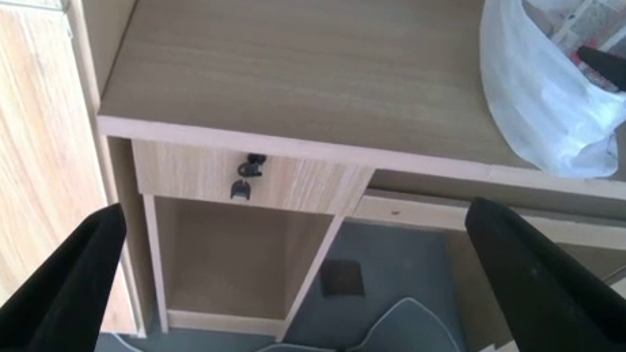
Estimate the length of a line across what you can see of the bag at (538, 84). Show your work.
True size ≈ 24.5 cm
Edges: (482, 18), (614, 172)
Apparent size = √((614 - 482)² + (172 - 18)²) = 203 px
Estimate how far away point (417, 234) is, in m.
1.340
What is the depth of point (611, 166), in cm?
52.1
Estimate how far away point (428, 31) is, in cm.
64.3
